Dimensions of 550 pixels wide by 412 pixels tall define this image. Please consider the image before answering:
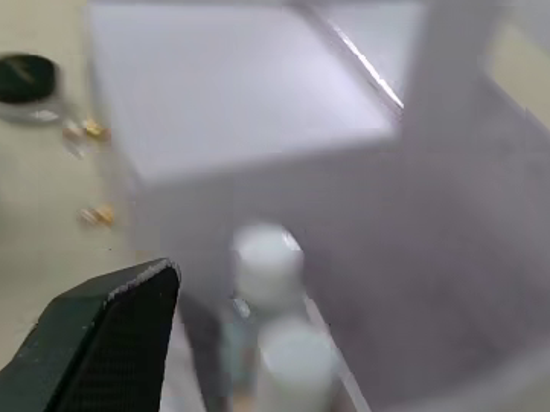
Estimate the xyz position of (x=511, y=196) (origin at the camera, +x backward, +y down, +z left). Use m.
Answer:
(-0.286, -0.005, -0.116)

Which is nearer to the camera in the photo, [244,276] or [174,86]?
[244,276]

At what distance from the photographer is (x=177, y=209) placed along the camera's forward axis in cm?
23.6

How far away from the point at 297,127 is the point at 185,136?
4.8 centimetres

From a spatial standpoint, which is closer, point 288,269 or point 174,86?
point 288,269

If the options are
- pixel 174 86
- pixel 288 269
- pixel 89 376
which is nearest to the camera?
pixel 89 376

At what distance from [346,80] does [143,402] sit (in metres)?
0.24

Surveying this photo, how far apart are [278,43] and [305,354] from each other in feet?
0.64

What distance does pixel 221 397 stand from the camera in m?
0.24

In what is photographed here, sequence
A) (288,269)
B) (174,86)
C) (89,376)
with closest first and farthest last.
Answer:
(89,376) → (288,269) → (174,86)

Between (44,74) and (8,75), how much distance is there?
0.93 inches

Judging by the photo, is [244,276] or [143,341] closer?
[143,341]

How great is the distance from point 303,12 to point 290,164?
149 mm

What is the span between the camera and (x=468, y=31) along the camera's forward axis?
0.740 ft

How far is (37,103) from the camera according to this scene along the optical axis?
0.44 meters

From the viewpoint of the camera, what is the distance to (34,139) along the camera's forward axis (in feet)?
1.40

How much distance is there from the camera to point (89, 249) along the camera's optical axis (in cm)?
35.8

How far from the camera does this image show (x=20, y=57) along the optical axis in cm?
45.6

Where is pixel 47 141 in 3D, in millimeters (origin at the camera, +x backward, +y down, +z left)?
(-427, -44, 154)

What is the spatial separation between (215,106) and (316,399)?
0.459 feet

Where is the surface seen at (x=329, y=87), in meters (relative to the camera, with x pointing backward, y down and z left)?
(-0.289, -0.057, -0.027)

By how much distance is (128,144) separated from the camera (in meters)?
0.24

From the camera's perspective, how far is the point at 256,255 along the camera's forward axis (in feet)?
0.70
